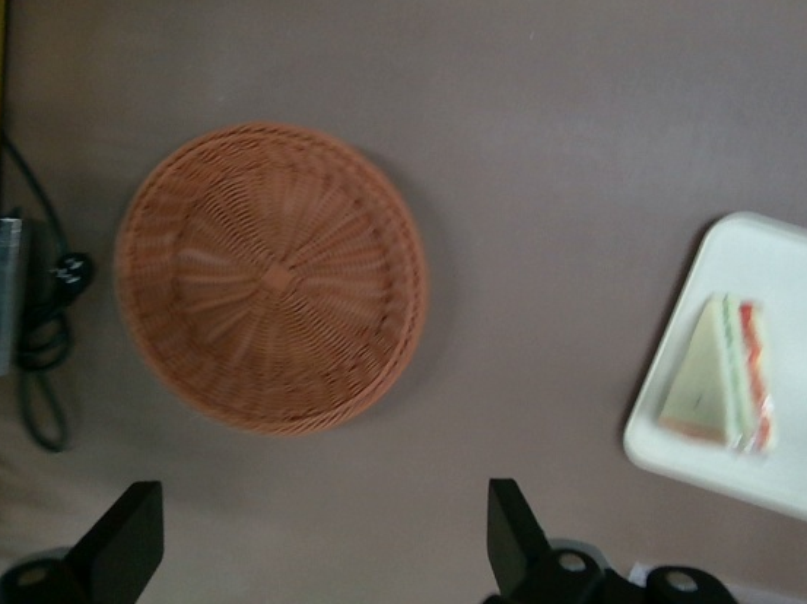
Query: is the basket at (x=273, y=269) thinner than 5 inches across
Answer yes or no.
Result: No
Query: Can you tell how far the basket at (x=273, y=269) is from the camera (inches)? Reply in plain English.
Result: That's 22.0 inches.
